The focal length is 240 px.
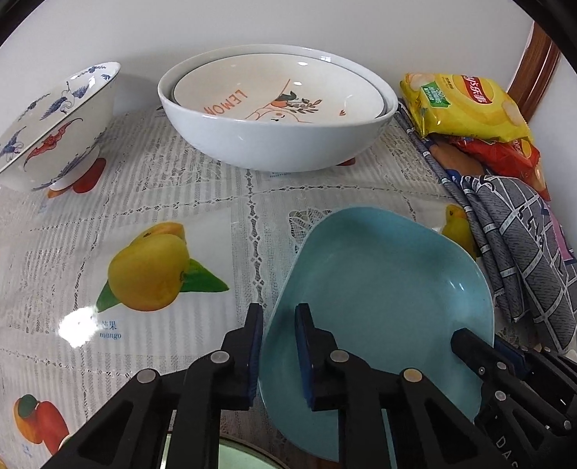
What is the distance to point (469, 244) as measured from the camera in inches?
6.94

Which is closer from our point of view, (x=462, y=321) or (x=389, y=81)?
(x=462, y=321)

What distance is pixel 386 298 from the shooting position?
5.48 inches

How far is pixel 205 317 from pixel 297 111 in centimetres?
20.6

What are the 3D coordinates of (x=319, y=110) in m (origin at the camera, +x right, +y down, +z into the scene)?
(0.033, -0.129, 0.226)

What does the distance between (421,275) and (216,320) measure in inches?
5.40

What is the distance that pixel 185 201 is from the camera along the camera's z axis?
16.4cm

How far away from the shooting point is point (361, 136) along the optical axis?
13.9cm

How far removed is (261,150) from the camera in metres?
0.139

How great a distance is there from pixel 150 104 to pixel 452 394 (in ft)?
1.362

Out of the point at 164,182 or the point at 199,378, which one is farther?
the point at 164,182

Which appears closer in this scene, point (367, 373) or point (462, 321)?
point (367, 373)

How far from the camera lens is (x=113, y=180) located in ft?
0.562

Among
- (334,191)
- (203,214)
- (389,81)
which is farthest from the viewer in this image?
(389,81)

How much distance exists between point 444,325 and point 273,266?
0.410ft

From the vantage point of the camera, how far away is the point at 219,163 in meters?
0.191

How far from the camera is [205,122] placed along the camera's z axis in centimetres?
11.9

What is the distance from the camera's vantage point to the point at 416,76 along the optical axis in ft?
0.756

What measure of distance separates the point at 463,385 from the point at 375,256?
0.368ft

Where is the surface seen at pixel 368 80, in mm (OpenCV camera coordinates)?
(80, -153, 193)

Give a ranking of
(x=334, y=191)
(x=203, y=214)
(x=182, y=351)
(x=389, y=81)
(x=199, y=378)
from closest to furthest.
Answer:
(x=199, y=378) < (x=182, y=351) < (x=203, y=214) < (x=334, y=191) < (x=389, y=81)

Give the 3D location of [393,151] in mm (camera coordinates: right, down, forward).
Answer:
(111, -89, 230)

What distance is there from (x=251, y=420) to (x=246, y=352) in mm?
58
